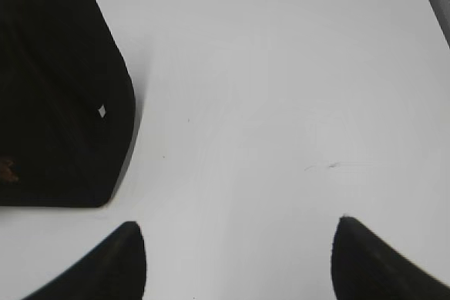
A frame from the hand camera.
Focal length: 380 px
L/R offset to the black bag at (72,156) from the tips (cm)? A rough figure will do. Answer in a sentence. The left/right displacement of the black bag at (72,156) relative to the tool tip is 14cm left.
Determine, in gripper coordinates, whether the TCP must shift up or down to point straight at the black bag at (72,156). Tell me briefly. Move down.
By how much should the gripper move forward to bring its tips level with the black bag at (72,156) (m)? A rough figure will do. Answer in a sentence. The along-axis distance from the fingertips to the black bag at (72,156) works out to 0.21m.
